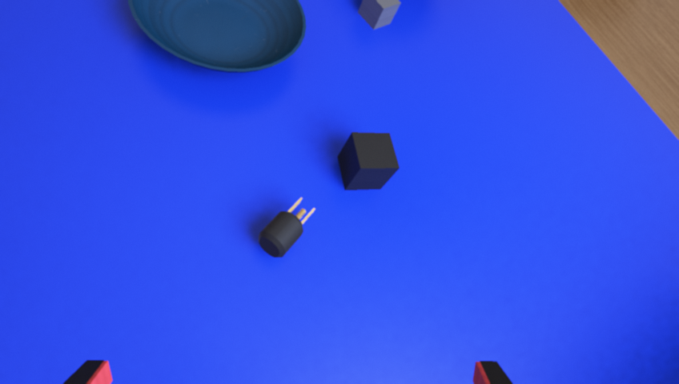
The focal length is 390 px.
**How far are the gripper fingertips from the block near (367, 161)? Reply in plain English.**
It measures 9.1 inches.

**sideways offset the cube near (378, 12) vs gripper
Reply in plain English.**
Best guess: 2.3 inches to the right.

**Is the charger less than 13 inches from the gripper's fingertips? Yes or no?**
Yes.

